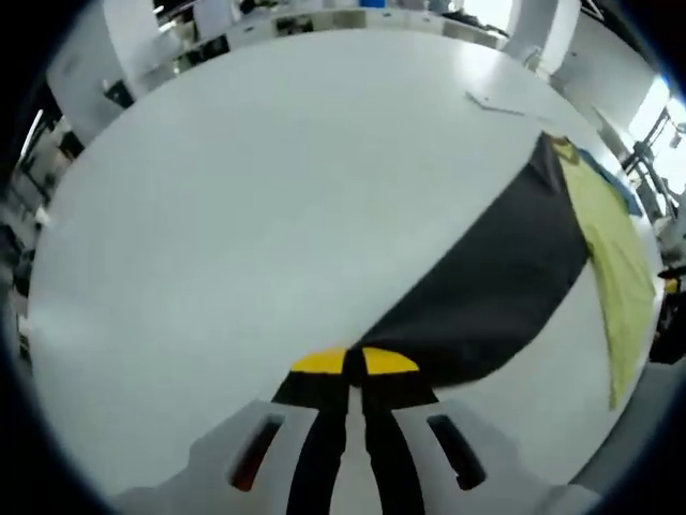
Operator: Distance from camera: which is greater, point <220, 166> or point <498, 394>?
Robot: point <220, 166>
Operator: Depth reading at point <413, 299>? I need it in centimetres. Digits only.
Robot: 14.8
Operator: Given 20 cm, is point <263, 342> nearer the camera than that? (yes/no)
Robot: Yes
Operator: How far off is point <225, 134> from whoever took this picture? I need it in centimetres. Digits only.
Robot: 23.2
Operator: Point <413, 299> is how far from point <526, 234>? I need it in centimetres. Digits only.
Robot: 13.4
